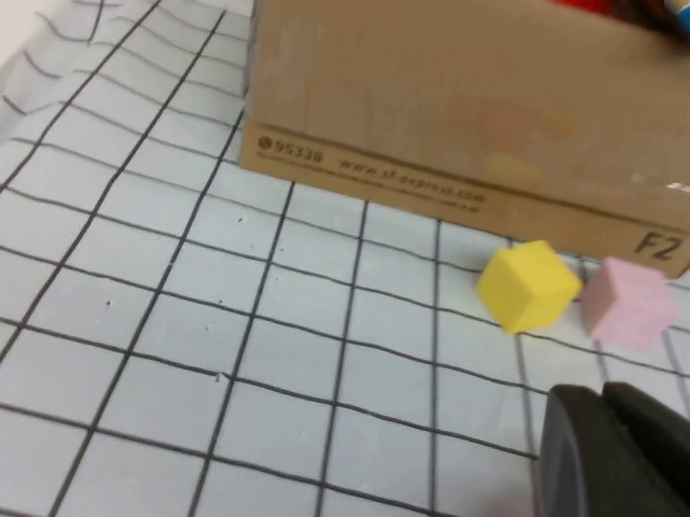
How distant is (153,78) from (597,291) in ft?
1.073

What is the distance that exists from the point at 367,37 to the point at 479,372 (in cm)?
18.5

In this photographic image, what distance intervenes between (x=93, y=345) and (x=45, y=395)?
1.22 inches

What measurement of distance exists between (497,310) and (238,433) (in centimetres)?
16.6

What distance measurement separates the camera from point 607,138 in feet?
1.200

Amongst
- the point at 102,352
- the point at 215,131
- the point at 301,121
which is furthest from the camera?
the point at 215,131

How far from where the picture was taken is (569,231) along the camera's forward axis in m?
0.418

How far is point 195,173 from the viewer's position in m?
0.399

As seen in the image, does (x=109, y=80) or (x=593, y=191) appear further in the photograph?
(x=109, y=80)

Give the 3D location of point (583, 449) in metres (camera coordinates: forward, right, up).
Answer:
(0.090, 0.033, -0.025)

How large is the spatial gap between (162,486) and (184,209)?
0.168 metres

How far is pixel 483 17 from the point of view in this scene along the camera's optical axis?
0.330 m

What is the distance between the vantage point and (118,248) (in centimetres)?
34.0

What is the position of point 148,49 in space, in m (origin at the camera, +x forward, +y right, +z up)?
(0.485, -0.143, 0.161)

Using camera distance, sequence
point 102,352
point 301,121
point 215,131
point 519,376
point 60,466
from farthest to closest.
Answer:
point 215,131 > point 301,121 > point 519,376 > point 102,352 > point 60,466

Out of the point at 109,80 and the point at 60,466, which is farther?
the point at 109,80

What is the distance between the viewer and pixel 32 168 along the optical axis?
0.366m

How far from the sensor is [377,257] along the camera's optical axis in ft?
1.260

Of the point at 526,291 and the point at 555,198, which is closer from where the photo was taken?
the point at 526,291

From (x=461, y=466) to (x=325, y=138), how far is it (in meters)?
0.202

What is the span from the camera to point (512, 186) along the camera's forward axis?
39.7 cm

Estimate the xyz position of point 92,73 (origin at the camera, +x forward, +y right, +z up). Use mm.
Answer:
(439, -167, 129)

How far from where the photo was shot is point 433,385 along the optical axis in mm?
326
